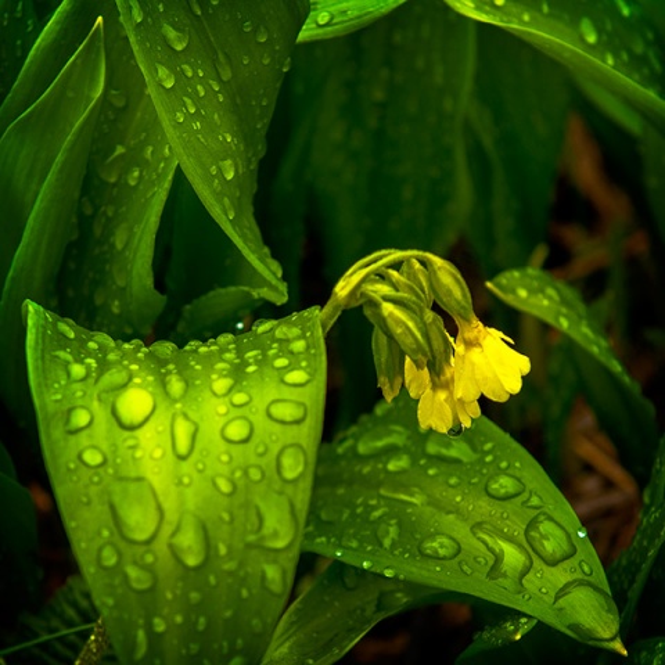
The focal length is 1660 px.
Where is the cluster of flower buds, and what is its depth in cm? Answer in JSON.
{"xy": [427, 335], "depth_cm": 28.1}
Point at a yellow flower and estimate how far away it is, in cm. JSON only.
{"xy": [486, 363], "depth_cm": 28.8}
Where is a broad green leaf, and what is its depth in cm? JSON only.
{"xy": [459, 520], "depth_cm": 30.4}
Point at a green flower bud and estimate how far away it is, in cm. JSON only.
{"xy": [387, 365], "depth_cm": 29.2}
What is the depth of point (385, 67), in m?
0.401
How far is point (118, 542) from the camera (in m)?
0.256
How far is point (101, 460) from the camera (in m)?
0.260
